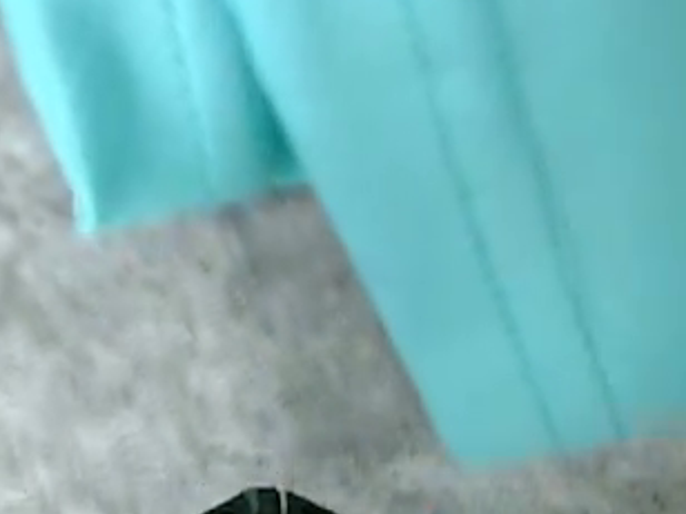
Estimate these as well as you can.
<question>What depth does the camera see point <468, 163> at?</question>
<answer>about 10.9 centimetres</answer>
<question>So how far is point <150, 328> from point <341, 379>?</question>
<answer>about 2.4 centimetres</answer>
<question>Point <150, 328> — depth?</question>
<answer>about 12.1 centimetres</answer>
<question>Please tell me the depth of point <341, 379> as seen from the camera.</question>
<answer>about 12.4 centimetres</answer>
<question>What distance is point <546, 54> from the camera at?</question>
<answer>about 10.4 centimetres</answer>
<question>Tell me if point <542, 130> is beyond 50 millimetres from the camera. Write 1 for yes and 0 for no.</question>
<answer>1</answer>
